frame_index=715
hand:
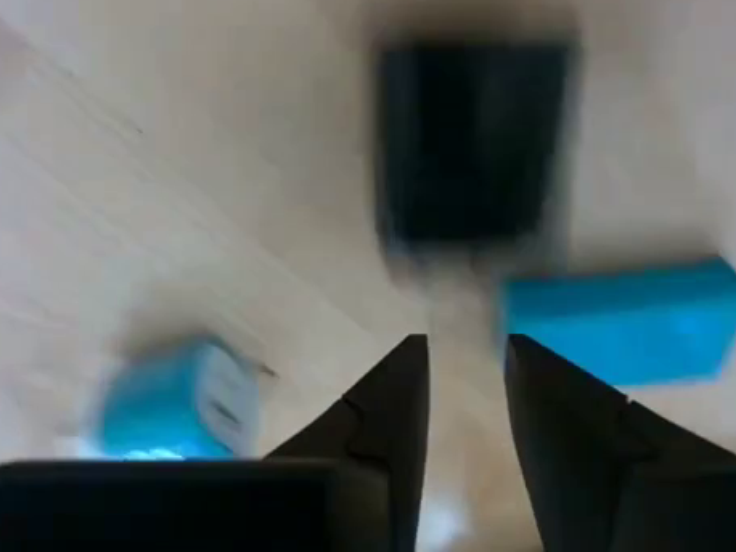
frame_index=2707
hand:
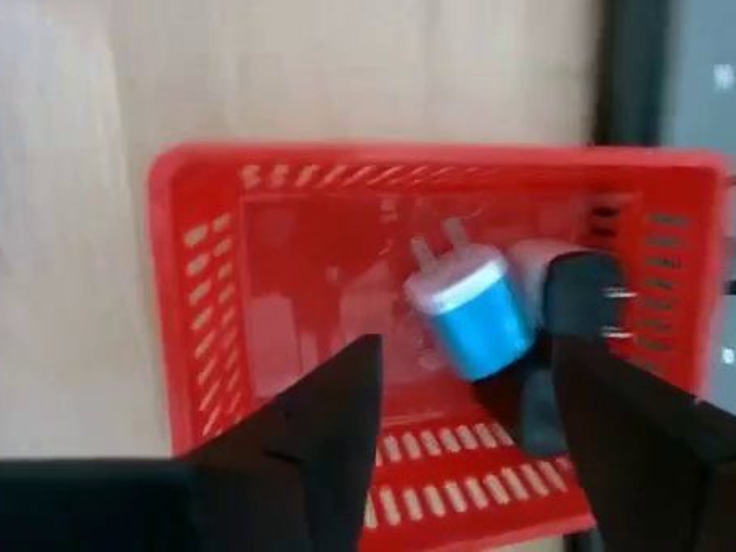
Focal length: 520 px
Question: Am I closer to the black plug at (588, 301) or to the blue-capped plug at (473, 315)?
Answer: blue-capped plug

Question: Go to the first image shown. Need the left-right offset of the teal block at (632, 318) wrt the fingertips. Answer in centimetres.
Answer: 4.1 right

